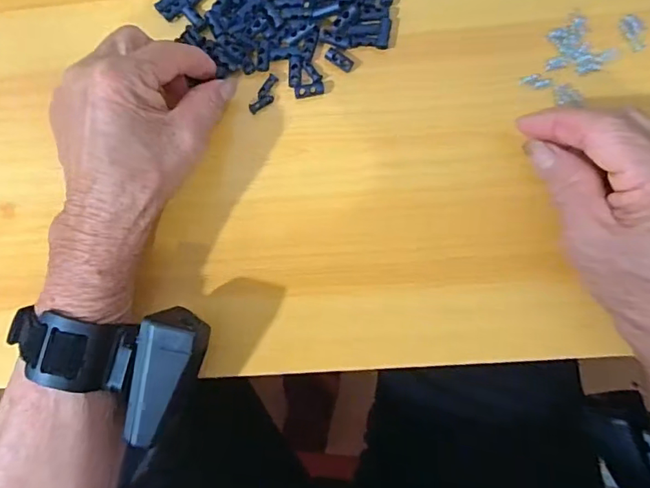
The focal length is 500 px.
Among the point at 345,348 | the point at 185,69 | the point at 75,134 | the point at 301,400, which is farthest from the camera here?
the point at 301,400

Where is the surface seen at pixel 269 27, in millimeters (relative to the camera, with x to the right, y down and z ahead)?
(-36, -136, 302)

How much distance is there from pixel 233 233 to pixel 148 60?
111 mm

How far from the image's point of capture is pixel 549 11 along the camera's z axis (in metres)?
0.324

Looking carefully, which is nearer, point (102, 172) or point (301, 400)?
point (102, 172)

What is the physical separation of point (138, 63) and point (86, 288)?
117 millimetres

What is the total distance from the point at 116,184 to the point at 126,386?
10.5 centimetres

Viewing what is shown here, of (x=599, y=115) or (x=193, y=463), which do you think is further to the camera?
(x=193, y=463)

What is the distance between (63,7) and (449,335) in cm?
32.1

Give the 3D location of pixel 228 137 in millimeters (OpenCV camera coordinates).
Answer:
(-62, -68, 305)

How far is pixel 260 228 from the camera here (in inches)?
11.77

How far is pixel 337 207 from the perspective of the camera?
0.304 metres

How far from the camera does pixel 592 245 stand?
27.4cm

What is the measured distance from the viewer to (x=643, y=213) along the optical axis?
0.259 meters

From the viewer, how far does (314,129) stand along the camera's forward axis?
308 mm

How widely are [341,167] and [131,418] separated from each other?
183 mm

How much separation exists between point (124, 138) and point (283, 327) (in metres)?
0.141

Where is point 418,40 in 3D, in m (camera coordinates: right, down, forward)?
(0.055, -0.127, 0.316)

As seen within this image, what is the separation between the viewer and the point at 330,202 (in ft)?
0.997

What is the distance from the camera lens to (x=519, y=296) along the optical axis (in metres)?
0.317

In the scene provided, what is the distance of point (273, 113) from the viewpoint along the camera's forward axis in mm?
306

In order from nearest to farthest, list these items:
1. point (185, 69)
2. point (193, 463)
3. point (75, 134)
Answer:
1. point (75, 134)
2. point (185, 69)
3. point (193, 463)

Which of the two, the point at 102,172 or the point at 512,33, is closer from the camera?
the point at 102,172
